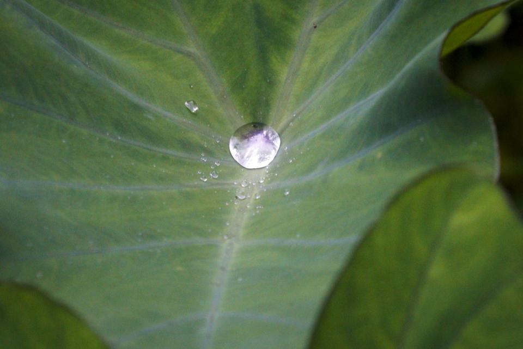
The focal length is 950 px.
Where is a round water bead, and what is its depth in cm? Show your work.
Location: (254, 145)
Edge pixels: (230, 152), (279, 138)
Apparent span = sqrt((279 - 230)^2 + (152 - 138)^2) = 51 px
True span: about 1.6 cm
Depth = focal length * true span / apparent span = 950 * 1.6 / 51 = 29.8 cm
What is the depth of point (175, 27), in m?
0.32
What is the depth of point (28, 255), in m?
0.25
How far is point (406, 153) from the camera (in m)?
0.25
